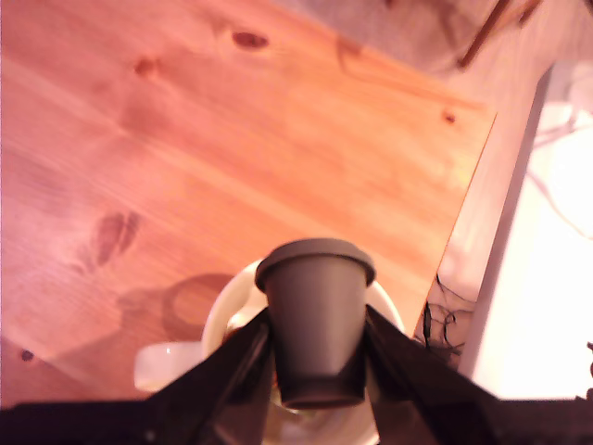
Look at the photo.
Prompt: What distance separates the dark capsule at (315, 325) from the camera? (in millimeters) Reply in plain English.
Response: 107 millimetres or so.

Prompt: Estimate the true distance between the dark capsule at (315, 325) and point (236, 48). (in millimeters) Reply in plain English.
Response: Around 286 millimetres.

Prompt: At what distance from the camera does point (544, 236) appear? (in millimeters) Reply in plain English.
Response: 285 millimetres.

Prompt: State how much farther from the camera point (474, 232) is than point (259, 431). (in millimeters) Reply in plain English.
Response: Something like 1028 millimetres.

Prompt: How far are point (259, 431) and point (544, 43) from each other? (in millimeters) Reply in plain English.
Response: 1819 millimetres

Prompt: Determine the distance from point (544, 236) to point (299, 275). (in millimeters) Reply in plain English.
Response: It comes to 239 millimetres.

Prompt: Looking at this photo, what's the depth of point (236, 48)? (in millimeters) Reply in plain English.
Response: It's 333 millimetres away.

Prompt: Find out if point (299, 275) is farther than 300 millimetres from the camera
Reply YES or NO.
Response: NO

